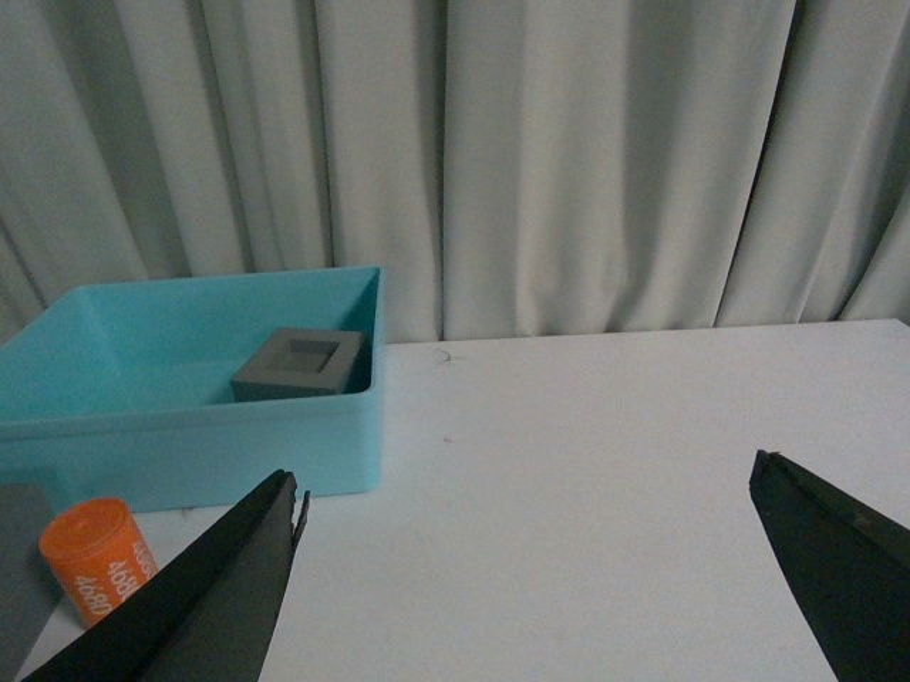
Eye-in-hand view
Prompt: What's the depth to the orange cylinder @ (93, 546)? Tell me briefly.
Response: That's 12.3 in.

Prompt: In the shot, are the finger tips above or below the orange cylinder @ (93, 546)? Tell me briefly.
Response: The finger tips appear above the orange cylinder @ (93, 546) in the shot.

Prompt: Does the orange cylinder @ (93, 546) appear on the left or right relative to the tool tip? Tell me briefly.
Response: Left, that's it.

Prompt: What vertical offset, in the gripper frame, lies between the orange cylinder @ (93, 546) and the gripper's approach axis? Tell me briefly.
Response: Just 7.2 in down.

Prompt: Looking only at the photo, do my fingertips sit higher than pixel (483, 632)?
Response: Yes.

